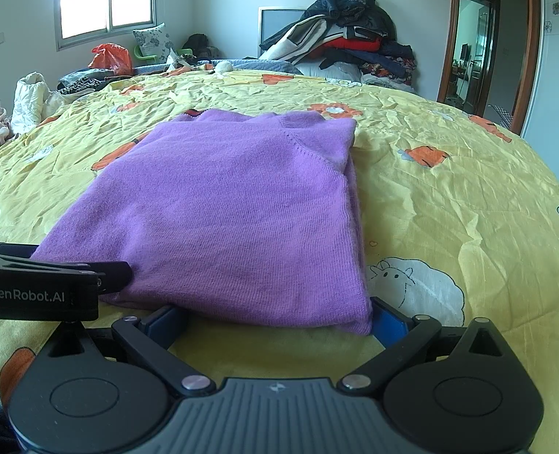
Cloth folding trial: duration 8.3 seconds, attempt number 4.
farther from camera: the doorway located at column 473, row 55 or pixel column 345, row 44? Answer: doorway located at column 473, row 55
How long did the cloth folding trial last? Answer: The cloth folding trial lasted 8.3 seconds.
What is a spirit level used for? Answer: A spirit level is used to check whether a surface is perfectly horizontal or vertical.
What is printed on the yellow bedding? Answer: It has orange shapes and white, outlined cartoon-like animal figures printed on it.
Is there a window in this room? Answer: Yes, there is a window at the upper left.
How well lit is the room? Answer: Bright and evenly lit.
